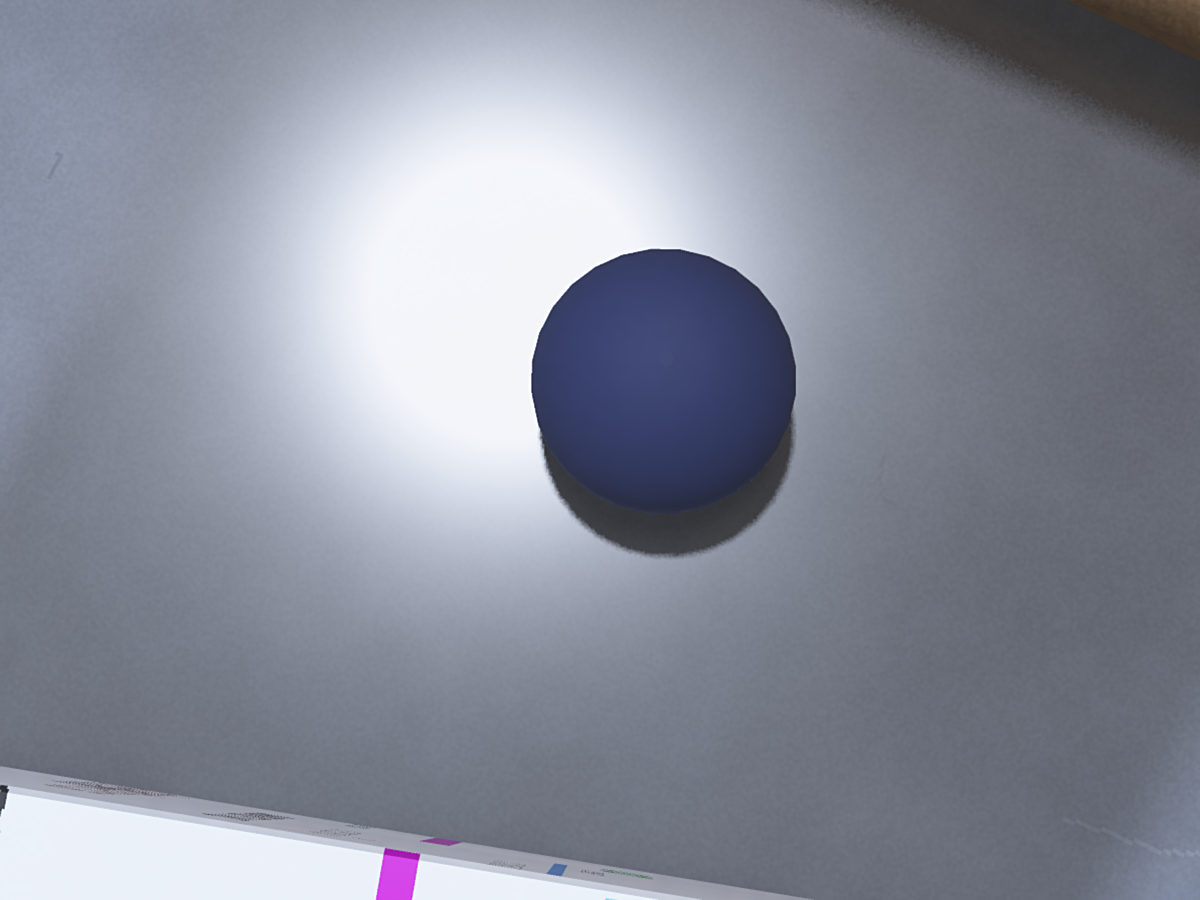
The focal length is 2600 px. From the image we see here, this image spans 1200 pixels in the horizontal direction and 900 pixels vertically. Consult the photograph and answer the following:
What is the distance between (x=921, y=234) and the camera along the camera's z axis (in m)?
0.41

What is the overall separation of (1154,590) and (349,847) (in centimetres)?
15.6

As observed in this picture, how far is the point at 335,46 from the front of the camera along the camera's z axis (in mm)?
418

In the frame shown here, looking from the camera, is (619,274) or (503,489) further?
(503,489)

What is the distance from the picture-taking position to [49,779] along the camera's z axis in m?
0.37

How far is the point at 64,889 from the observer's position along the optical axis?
304mm

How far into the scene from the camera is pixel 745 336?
375 mm

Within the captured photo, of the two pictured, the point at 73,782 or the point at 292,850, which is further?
the point at 73,782

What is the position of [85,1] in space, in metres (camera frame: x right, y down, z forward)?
(-0.083, -0.072, 0.419)

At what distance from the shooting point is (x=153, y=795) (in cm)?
37.5

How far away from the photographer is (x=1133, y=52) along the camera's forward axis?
0.42m

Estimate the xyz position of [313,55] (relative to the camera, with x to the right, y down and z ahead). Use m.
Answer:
(-0.046, -0.063, 0.417)

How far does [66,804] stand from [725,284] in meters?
0.13

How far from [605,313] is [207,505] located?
0.08 meters

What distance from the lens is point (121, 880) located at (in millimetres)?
304

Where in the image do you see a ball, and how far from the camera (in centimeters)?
[663, 381], 37.0 centimeters

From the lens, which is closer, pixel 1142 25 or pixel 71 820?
pixel 71 820
